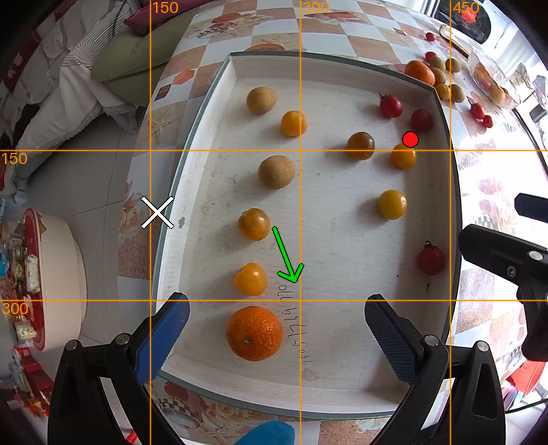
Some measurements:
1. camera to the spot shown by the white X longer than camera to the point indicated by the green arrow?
yes
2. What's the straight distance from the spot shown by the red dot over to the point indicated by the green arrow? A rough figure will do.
16 centimetres
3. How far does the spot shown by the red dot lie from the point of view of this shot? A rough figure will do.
15 centimetres
